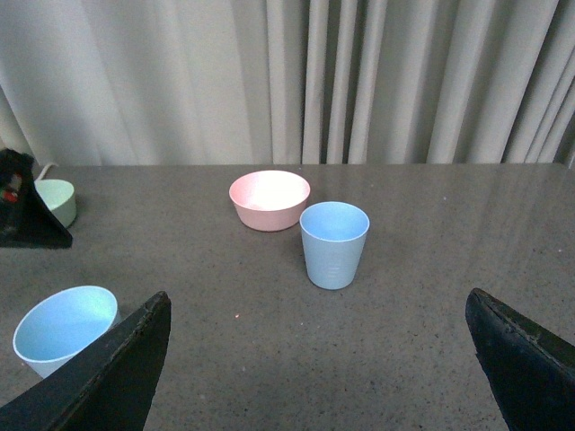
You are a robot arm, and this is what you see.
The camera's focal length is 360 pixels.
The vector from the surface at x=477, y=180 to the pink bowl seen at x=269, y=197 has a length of 38.7 cm.
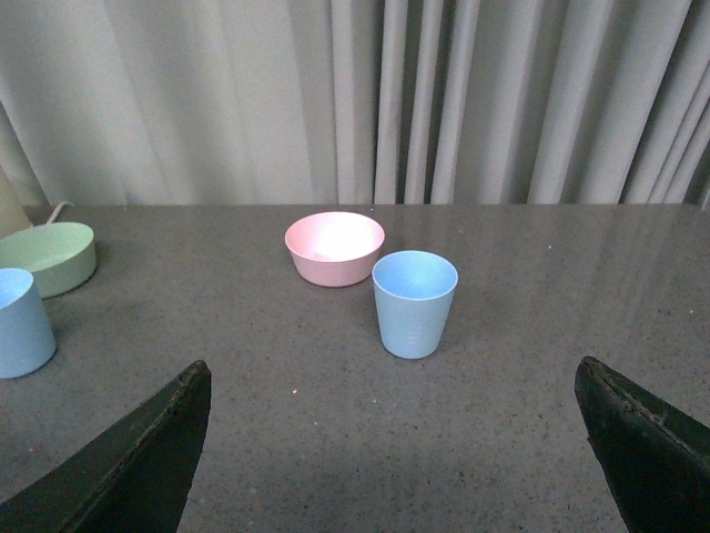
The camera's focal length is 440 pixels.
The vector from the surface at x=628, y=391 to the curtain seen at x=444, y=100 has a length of 59.4 cm.
